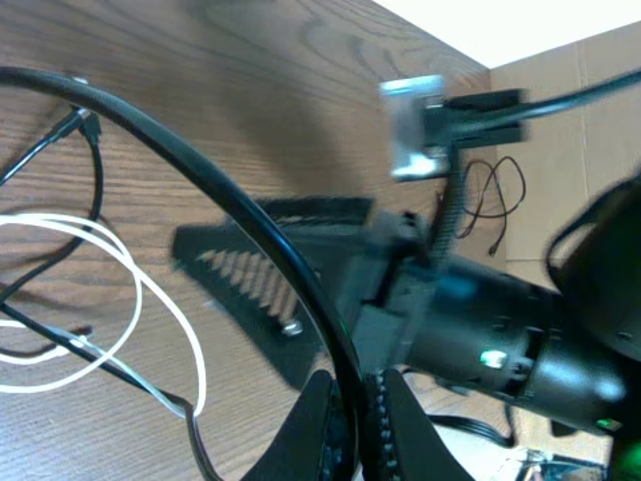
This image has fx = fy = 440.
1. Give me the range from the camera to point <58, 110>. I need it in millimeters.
315 millimeters from the camera.
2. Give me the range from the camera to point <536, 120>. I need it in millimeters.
842 millimeters from the camera.
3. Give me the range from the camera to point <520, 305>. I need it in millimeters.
170 millimeters from the camera.
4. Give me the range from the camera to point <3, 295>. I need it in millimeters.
287 millimeters from the camera.
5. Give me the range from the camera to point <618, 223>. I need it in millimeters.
136 millimeters from the camera.
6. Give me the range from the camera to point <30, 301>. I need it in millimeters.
297 millimeters from the camera.
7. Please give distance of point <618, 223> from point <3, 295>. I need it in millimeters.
My estimate is 336 millimeters.
